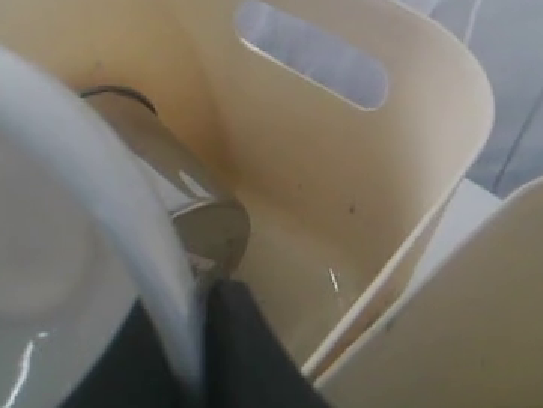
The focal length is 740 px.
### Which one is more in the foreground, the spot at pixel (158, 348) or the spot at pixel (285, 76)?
The spot at pixel (158, 348)

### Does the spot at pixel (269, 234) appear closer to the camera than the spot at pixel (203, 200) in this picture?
Nope

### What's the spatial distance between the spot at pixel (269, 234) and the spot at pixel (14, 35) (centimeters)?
15 cm

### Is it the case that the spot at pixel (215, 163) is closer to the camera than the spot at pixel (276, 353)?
Nope

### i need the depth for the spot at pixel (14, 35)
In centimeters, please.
27 cm

